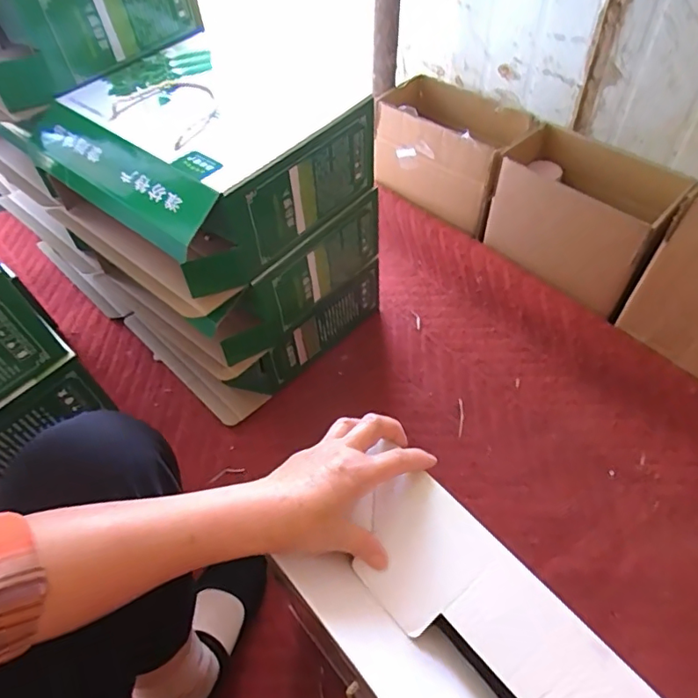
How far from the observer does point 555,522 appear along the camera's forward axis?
759 mm

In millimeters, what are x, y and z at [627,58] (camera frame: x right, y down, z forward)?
(417, -436, 789)

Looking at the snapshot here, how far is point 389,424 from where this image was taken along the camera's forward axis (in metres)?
0.43

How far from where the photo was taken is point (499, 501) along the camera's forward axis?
31.17 inches

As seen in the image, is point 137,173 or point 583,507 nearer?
point 137,173

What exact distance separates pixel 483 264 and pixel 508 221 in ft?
0.30

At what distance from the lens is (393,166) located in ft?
3.67

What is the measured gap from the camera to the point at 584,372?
895 millimetres

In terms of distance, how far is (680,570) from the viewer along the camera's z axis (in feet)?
2.36

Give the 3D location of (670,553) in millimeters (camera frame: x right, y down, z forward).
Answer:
(442, 281, 730)

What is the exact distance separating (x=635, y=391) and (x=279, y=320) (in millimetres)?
581

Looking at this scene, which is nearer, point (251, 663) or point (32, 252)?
point (251, 663)

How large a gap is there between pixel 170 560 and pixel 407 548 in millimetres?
179

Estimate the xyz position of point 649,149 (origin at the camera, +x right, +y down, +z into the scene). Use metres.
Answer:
(0.476, -0.317, 0.836)

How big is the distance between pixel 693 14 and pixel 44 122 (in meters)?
0.89

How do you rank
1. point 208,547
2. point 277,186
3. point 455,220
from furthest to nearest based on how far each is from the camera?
point 455,220 → point 277,186 → point 208,547

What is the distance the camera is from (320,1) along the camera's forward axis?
1.16m

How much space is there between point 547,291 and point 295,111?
2.406ft

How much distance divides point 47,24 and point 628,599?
3.550ft

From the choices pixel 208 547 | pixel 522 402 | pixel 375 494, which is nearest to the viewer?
pixel 208 547

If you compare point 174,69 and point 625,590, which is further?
point 174,69

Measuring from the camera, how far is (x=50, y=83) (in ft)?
2.38

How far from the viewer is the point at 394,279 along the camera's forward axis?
3.508 ft
